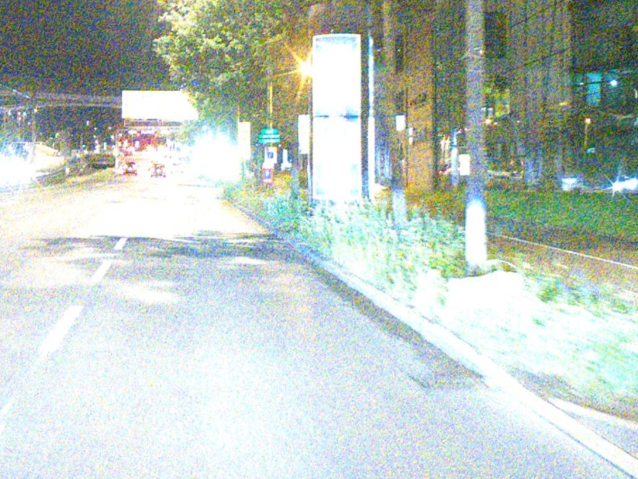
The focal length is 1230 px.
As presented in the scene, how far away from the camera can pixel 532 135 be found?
6211cm

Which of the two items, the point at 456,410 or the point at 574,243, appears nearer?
the point at 456,410

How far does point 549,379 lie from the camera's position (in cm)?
882

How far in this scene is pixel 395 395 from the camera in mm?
8317

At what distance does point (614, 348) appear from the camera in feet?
29.4

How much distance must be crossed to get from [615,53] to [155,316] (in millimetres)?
48240

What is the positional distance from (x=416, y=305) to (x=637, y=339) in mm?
4159

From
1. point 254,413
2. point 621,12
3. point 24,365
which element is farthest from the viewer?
point 621,12

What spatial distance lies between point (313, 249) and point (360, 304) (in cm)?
745

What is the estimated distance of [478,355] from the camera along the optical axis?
31.7 ft

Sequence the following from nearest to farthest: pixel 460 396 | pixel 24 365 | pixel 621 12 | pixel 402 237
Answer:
pixel 460 396 < pixel 24 365 < pixel 402 237 < pixel 621 12

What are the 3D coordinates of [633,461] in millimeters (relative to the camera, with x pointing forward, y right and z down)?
(6567, 1605, 1076)

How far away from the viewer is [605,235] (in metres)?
24.0

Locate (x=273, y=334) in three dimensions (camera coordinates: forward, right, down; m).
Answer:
(10.99, -0.41, 0.80)

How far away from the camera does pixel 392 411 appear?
7.73 metres

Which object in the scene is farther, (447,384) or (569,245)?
(569,245)

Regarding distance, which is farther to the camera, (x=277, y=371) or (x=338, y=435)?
(x=277, y=371)

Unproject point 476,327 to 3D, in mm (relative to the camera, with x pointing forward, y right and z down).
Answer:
(10595, 1322, 699)

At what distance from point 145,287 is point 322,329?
403cm

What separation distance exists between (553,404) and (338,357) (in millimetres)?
2136

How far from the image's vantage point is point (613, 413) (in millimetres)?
7688

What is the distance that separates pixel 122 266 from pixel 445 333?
25.8 ft

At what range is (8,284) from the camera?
14587 mm
